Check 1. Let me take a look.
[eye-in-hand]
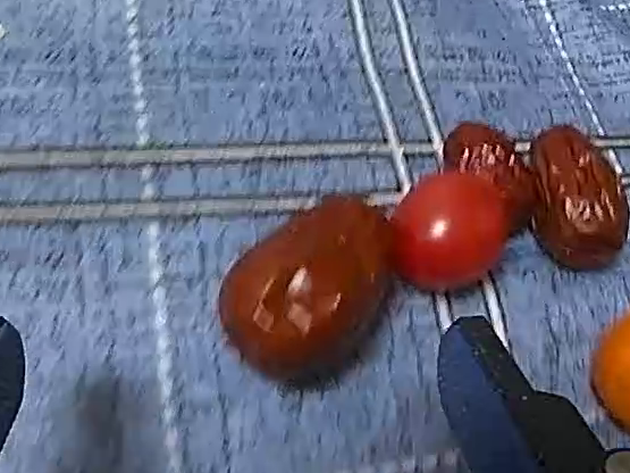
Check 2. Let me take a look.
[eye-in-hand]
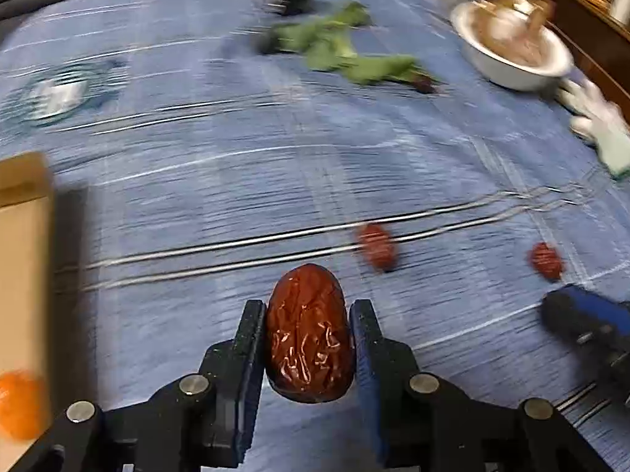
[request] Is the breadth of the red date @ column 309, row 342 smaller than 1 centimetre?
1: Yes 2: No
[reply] 2
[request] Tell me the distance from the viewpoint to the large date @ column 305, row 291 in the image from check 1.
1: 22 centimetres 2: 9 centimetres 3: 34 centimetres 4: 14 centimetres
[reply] 4
